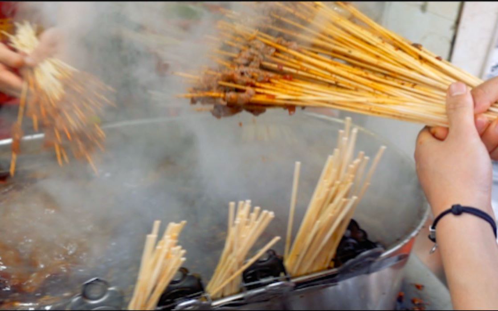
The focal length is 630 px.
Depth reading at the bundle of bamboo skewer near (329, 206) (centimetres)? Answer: From where the picture was taken, the bundle of bamboo skewer near (329, 206) is about 74.6cm away.
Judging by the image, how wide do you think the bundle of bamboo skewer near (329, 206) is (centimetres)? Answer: The span of the bundle of bamboo skewer near (329, 206) from edge to edge is 7.7cm.
